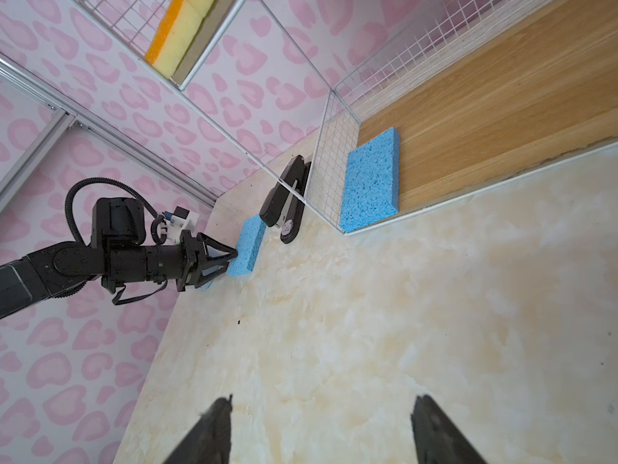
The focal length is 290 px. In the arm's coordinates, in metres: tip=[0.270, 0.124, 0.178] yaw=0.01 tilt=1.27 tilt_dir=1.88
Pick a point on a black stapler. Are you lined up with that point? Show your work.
Black stapler: pixel (286, 215)
Going straight down, the gripper lands at: (499, 456)
Gap right in the image ≈ -0.223 m
Gap up in the image ≈ 0.347 m
Image right, in the arm's axes = (cos(yaw), sin(yaw)) = (cos(0.01), sin(0.01)) = (1.000, 0.010)
Image up, in the arm's axes = (-sin(yaw), cos(yaw)) = (-0.010, 1.000)
Move = gap right × image right + gap up × image up = -0.223 × (1.000, 0.010) + 0.347 × (-0.010, 1.000) = (-0.226, 0.345) m
New position = tip + move = (0.270, 0.124) + (-0.226, 0.345) = (0.044, 0.469) m
Distance to move = √((-0.226)² + 0.345²) = 0.412 m
Lined up (within 0.02 m)? 0.412 ≥ 0.02, so no
